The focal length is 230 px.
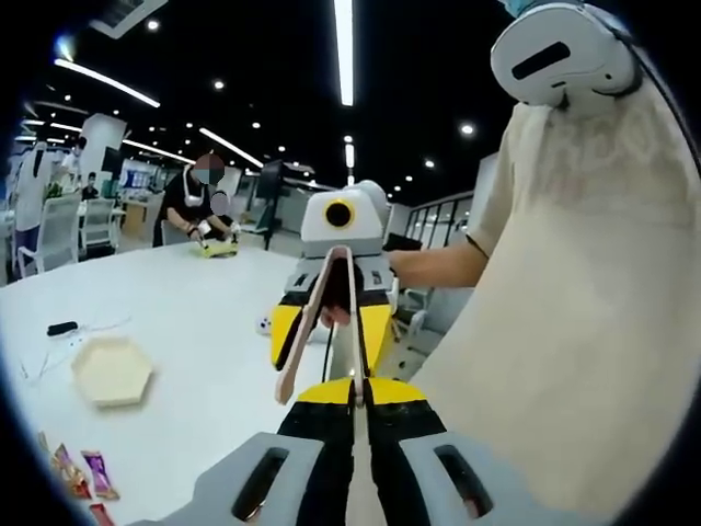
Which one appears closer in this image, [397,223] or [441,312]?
[441,312]

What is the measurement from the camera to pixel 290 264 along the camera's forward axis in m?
1.631

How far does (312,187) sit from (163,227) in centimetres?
482.9

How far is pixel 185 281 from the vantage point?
78.4cm

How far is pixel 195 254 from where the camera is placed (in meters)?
1.150

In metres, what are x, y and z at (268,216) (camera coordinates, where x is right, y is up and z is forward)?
(-0.808, 0.490, 2.037)

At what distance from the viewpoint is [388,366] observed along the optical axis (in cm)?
198.6

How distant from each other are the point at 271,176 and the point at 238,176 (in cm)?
409.3

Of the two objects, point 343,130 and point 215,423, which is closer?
point 215,423

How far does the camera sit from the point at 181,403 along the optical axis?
0.281m

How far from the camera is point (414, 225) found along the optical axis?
19.518 ft

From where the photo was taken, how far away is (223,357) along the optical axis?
0.467 m

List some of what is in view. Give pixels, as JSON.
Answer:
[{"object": "cream hexagonal container", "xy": [110, 369]}, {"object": "cream shirt", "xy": [569, 329]}]

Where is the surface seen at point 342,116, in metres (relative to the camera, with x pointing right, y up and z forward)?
(-0.208, 2.463, 3.187)

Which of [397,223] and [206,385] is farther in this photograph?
[397,223]

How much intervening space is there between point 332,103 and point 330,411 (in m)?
3.799

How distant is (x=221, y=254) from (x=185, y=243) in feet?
1.159

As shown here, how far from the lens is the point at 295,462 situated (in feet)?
0.145
